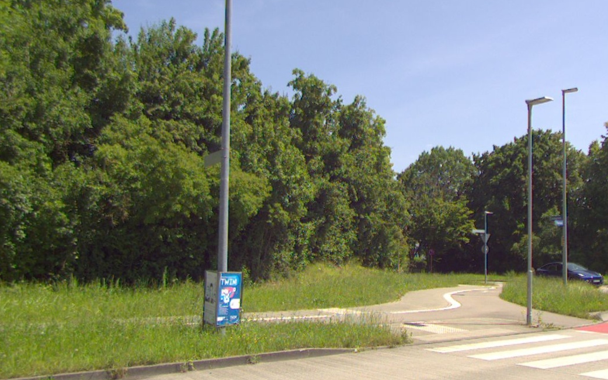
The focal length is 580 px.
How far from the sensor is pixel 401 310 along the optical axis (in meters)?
14.9

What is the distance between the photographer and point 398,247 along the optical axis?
114 ft

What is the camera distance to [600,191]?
198 ft

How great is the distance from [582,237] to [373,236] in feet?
124

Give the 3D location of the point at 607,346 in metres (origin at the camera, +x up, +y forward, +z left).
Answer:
(-2.49, 9.15, -5.03)

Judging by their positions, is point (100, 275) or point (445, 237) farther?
point (445, 237)

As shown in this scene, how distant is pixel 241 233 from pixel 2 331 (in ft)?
43.6

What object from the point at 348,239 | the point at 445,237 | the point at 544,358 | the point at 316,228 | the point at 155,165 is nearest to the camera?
the point at 544,358

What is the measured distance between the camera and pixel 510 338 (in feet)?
34.0

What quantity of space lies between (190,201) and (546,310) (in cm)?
1149

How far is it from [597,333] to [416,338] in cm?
363

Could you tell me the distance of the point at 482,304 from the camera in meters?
16.7

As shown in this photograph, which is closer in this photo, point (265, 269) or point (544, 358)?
point (544, 358)

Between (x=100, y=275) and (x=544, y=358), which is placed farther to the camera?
(x=100, y=275)

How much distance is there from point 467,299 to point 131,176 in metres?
11.7

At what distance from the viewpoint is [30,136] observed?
63.1 feet

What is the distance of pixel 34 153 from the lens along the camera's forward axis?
18.3m

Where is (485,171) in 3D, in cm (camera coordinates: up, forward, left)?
(223, 7162, -2269)

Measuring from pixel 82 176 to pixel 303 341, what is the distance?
10.5 meters

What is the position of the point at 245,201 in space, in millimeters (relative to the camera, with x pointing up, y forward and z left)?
(-368, 18507, 1850)

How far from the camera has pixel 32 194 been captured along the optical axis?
16972 mm

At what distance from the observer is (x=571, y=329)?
1156 cm

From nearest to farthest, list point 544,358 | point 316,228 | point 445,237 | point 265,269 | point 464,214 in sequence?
point 544,358 → point 265,269 → point 316,228 → point 445,237 → point 464,214
